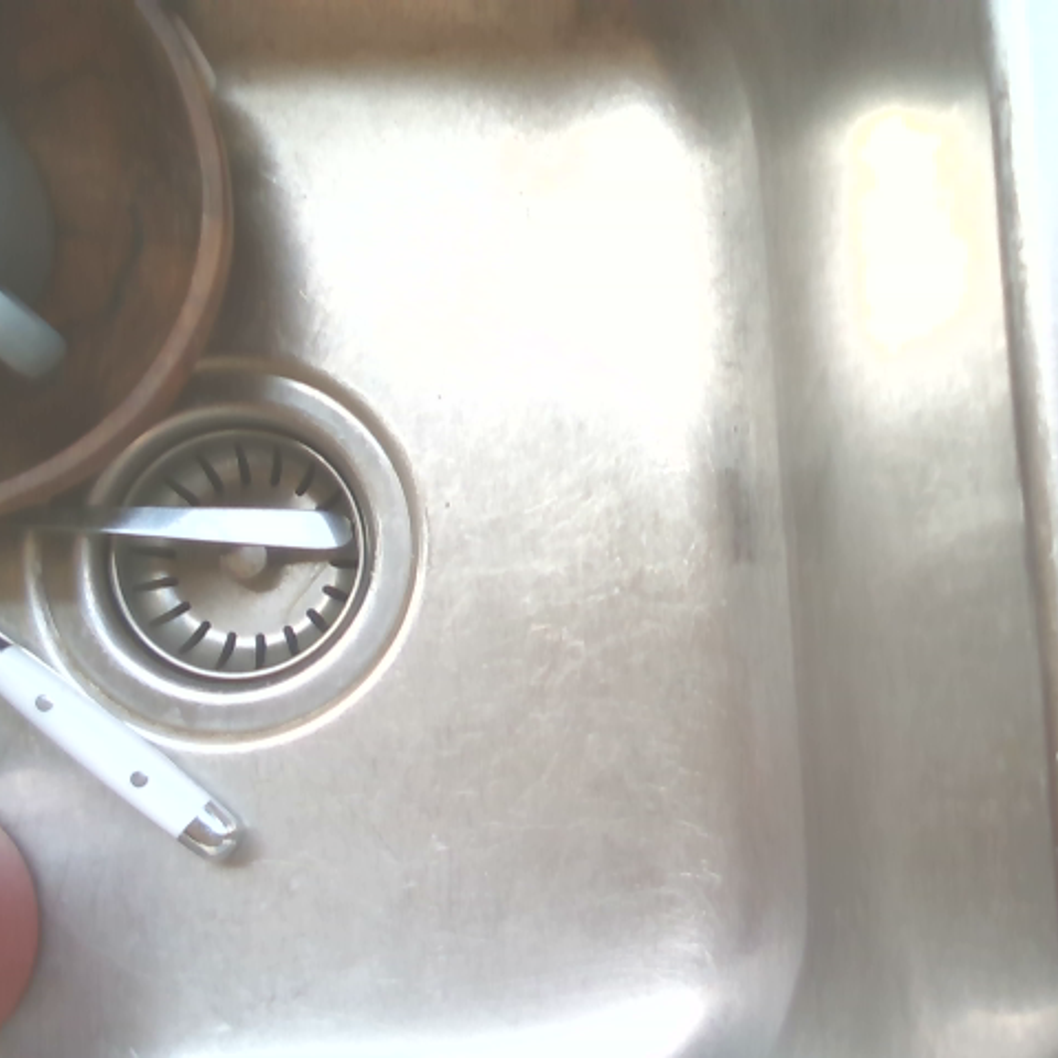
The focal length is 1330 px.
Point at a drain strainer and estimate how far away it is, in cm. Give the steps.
Pixel: (217, 611)
Opposite edges: (111, 554), (364, 554)
Size in pixels = 364 - 111 = 253 px
Real size ≈ 7.8 cm
Distance from the camera = focal length * real size / size in pixels = 1330 * 7.8 / 253 = 41.0 cm
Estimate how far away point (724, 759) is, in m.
0.41
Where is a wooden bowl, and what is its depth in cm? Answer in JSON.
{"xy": [93, 82], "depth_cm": 40.3}
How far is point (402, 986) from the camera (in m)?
0.40
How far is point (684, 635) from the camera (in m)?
0.41
